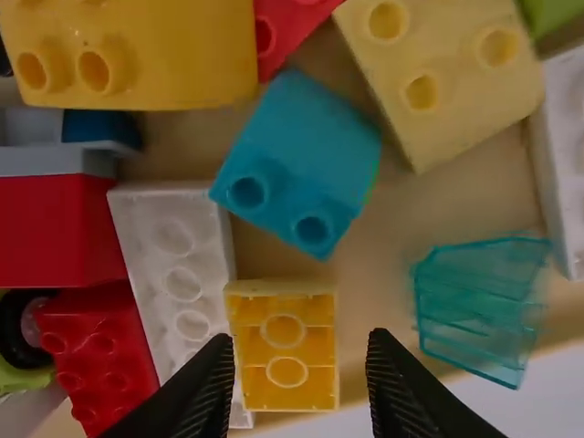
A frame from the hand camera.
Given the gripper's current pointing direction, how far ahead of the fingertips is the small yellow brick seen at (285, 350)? 0.5 inches
